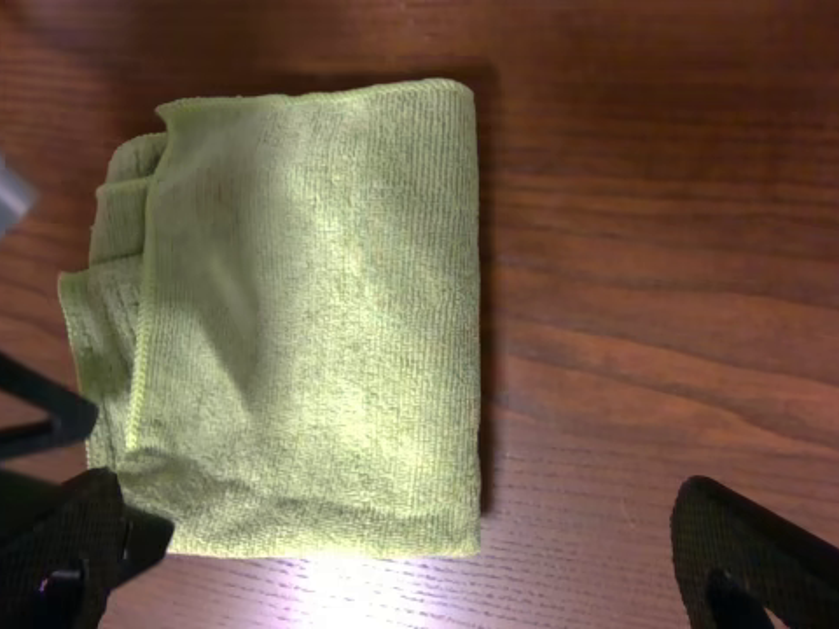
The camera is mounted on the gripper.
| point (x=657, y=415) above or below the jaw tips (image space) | above |
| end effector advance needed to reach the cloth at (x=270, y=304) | 116 millimetres |
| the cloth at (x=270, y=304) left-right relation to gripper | left |
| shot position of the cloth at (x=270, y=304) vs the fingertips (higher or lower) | higher |
